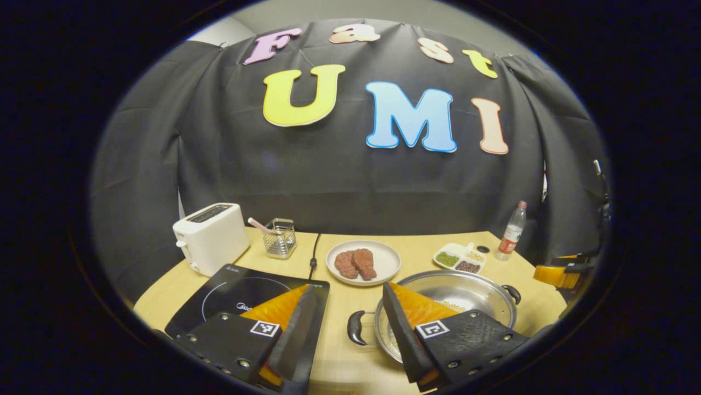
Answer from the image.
Which sits in front relative to the camera, pixel (251,282) or the induction cooktop at (241,296)?
A) the induction cooktop at (241,296)
B) pixel (251,282)
A)
Is pixel (248,169) farther from the camera than pixel (346,73), or is it the other way around?
A) pixel (346,73)
B) pixel (248,169)
B)
Based on this photo, what's the distance between pixel (448,87) and pixel (210,174)?
A) 120.9 centimeters
B) 27.5 centimeters
C) 45.1 centimeters
D) 73.8 centimeters
A)
is the camera less than 50 centimeters away from pixel (210,174)
A) No
B) Yes
A)
Range to pixel (240,310)?
A) 21.2 centimeters
B) 41.5 centimeters
A)
Report the depth value at pixel (448,87).
A) 80.4 centimeters
B) 53.1 centimeters
B)
What's the distance from my viewpoint to pixel (454,127)?
A) 58.3 centimeters
B) 84.4 centimeters
A)
